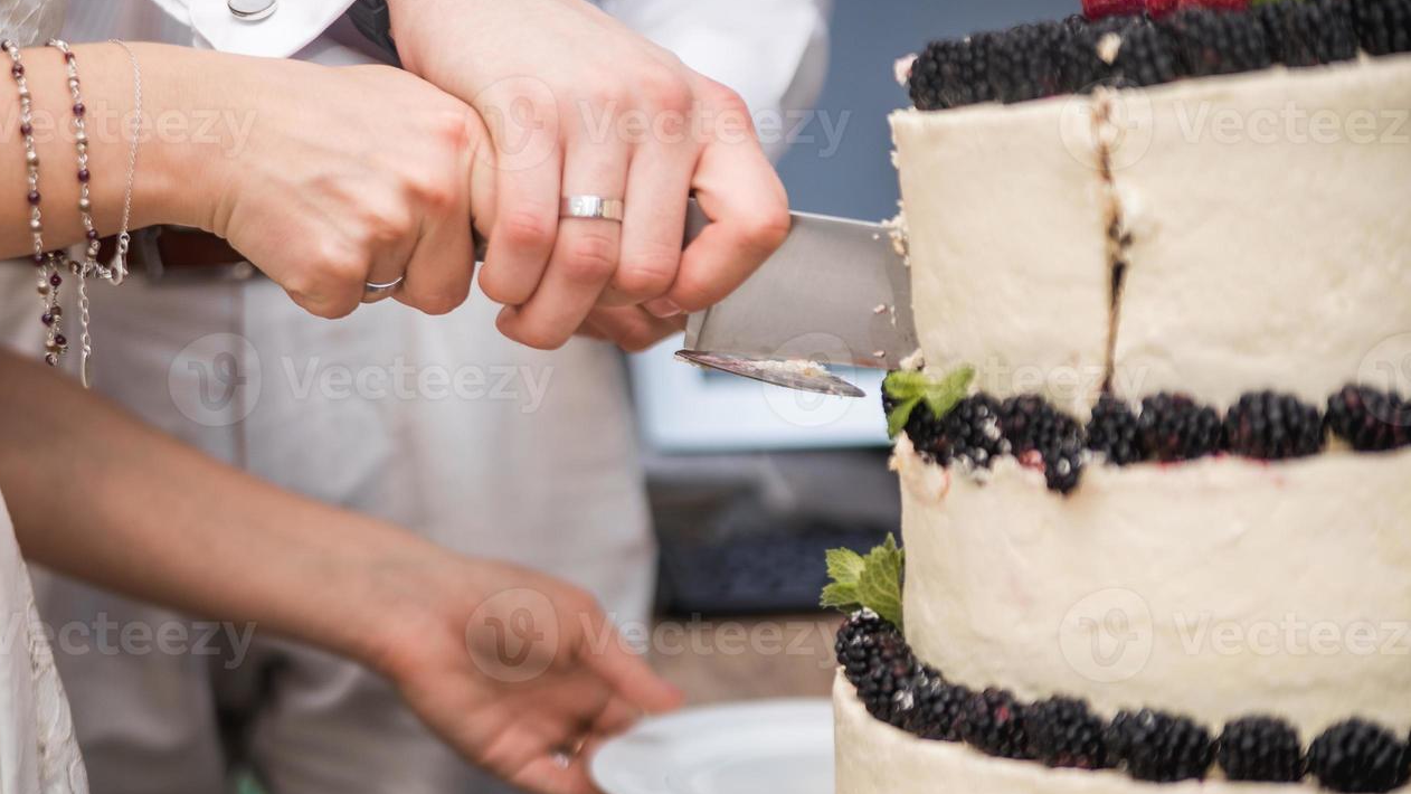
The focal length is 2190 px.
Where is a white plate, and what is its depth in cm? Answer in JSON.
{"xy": [728, 766], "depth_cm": 76.6}
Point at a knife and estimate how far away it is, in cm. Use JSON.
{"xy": [810, 308], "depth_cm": 61.5}
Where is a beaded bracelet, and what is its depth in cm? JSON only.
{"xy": [34, 199], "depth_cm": 60.5}
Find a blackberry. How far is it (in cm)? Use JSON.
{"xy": [1159, 746], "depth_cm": 51.6}
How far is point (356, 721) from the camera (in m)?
1.01
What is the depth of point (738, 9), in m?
0.86
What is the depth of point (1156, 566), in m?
0.51
